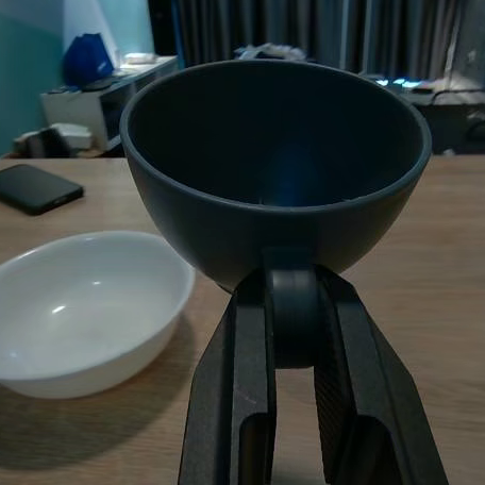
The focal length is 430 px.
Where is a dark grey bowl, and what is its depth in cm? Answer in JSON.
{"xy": [254, 155], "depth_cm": 17.1}
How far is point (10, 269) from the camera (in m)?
0.303
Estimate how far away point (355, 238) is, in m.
0.107
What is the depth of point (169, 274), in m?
0.294
